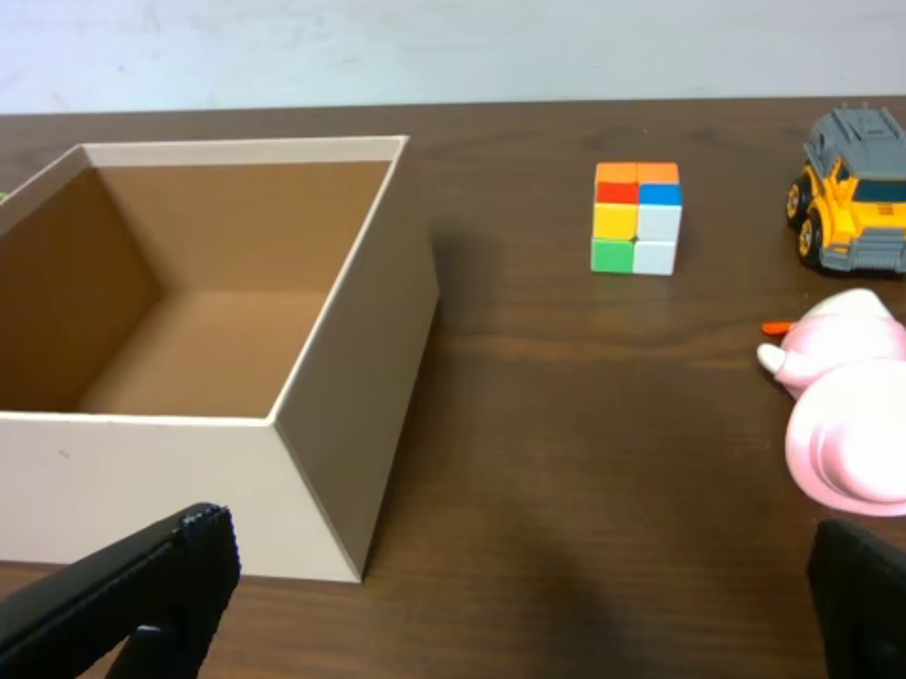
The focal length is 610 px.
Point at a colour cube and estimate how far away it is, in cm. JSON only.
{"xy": [638, 189], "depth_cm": 35.3}
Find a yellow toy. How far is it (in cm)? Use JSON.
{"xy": [859, 187], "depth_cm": 33.0}
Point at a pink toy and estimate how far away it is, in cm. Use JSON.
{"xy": [882, 430], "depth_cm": 22.2}
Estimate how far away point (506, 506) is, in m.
0.263
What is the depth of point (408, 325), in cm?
30.7
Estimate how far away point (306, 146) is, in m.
0.312
